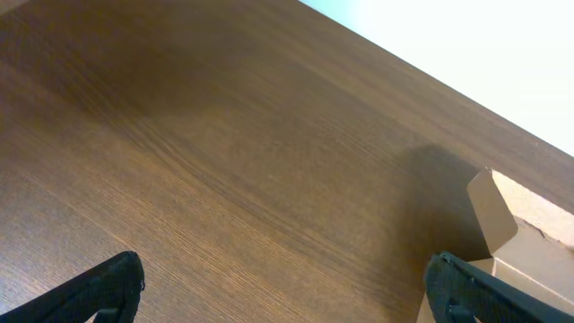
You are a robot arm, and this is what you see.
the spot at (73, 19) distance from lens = 450 mm
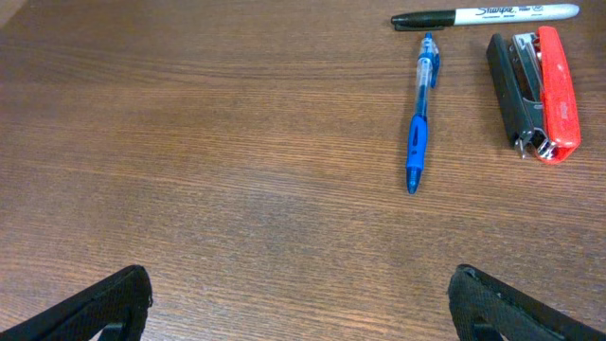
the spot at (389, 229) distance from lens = 189 mm
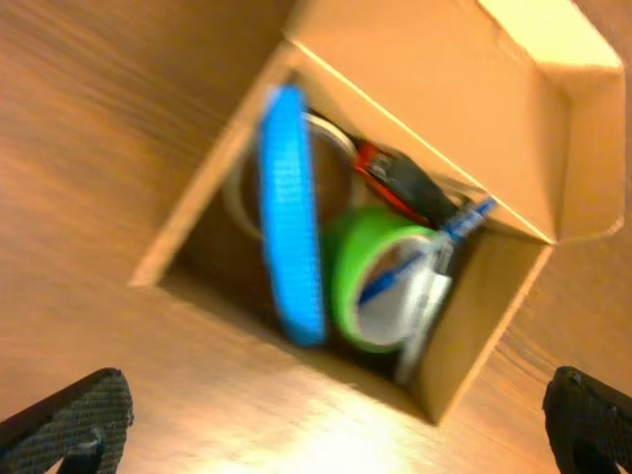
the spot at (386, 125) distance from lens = 229 mm
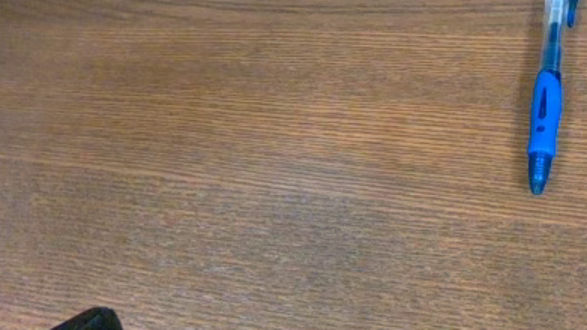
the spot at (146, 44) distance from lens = 302 mm
